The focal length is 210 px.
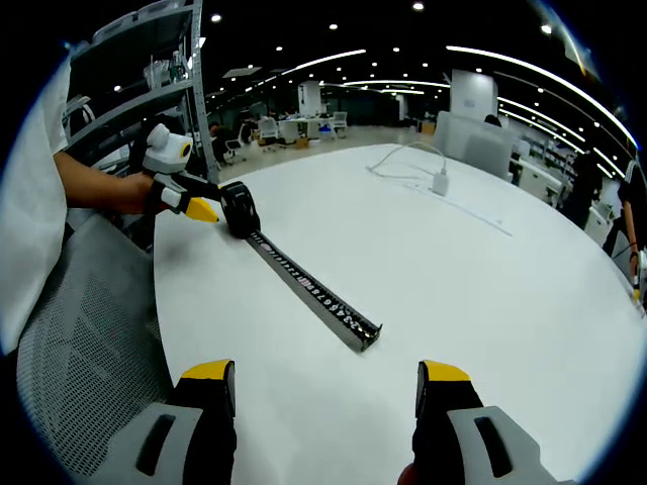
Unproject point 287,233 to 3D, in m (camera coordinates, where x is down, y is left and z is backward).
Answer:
(-0.037, 0.059, -0.330)

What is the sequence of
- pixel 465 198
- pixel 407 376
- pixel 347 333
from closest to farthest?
pixel 407 376
pixel 347 333
pixel 465 198

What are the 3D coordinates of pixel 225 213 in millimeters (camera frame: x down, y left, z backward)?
(-78, 179, -350)

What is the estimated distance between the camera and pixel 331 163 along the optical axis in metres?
0.614

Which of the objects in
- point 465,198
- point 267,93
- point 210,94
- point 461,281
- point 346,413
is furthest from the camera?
point 267,93

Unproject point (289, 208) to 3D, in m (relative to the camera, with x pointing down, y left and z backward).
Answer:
(-0.092, 0.068, -0.392)

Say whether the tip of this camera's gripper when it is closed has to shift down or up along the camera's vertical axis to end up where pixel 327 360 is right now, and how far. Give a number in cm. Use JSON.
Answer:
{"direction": "down", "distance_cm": 3.0}

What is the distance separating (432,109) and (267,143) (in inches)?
160.16

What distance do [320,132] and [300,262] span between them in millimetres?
4776

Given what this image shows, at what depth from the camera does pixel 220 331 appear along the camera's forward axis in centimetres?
19.9

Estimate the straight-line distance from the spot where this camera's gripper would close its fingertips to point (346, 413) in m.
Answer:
0.065

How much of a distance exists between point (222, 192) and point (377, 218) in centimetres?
26.9

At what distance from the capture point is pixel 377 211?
1.214 feet

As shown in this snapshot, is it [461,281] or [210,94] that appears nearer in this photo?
[461,281]

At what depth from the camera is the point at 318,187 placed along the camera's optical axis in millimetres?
465

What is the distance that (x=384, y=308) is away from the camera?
0.216m

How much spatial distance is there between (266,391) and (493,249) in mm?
381

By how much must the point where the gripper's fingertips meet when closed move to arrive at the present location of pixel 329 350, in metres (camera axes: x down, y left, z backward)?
(0.024, 0.001, -0.059)

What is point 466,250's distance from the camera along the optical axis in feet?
0.923

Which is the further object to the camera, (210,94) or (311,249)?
(210,94)

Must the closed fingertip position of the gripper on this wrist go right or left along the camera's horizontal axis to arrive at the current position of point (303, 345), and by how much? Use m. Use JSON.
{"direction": "left", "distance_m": 0.025}

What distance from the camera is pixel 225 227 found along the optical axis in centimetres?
36.1

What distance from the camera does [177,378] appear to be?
15.1 cm

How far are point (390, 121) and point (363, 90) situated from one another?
1.155m

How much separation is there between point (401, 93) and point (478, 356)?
6220 millimetres

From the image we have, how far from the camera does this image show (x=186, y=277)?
0.865 ft

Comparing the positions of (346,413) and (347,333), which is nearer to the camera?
(346,413)
